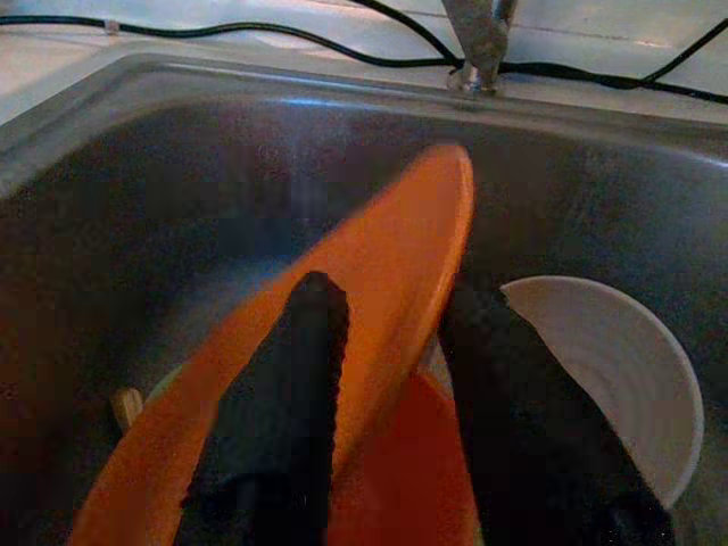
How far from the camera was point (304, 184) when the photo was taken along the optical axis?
360mm

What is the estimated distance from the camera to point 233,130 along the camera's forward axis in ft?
1.069

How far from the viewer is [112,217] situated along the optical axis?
276mm

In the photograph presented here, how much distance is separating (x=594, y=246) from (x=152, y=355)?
0.349 m

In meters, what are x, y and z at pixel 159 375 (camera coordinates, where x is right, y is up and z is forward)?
(-0.141, -0.074, 0.314)

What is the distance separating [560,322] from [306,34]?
0.997 feet

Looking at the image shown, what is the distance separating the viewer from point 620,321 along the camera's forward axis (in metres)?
0.307

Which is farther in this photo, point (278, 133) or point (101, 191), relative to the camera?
point (278, 133)

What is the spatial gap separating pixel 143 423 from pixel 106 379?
9.0cm

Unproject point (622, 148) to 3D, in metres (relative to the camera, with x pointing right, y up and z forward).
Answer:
(0.189, 0.088, 0.332)

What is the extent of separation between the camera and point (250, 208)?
0.359 metres

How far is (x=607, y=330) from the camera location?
315 millimetres

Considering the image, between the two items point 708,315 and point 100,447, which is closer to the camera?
point 100,447

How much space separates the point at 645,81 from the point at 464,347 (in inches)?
16.42

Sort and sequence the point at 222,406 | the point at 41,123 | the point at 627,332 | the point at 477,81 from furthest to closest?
the point at 477,81 > the point at 627,332 > the point at 41,123 > the point at 222,406

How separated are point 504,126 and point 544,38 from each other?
0.118 metres

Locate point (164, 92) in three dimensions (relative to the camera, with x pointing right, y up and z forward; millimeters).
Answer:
(-135, 119, 307)

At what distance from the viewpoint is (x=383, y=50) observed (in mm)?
379

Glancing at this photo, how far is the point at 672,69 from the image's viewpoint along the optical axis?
38.6 centimetres

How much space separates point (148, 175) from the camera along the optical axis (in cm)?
29.6

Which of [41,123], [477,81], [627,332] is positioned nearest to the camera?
[41,123]

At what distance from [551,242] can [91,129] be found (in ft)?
1.114

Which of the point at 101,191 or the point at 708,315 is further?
the point at 708,315
